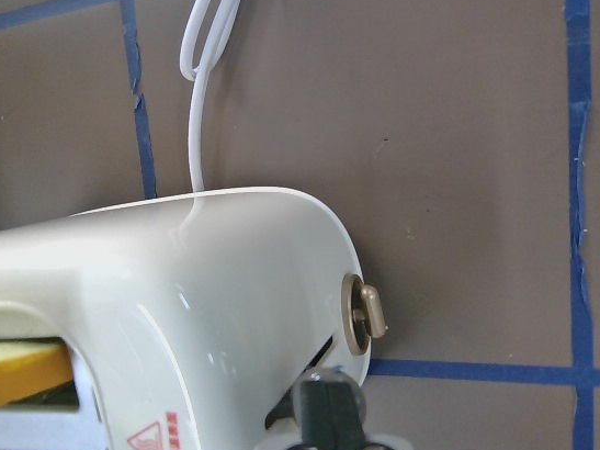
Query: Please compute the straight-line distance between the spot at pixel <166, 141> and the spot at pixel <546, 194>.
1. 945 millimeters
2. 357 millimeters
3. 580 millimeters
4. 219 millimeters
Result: 4. 219 millimeters
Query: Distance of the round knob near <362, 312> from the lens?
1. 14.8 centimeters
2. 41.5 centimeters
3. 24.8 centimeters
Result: 3. 24.8 centimeters
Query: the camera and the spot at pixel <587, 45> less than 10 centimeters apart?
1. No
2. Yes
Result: 1. No
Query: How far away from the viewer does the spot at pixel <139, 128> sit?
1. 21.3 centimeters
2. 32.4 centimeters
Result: 2. 32.4 centimeters
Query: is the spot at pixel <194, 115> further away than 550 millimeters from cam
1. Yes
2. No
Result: 2. No
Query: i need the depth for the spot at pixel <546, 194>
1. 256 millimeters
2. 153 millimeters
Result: 1. 256 millimeters
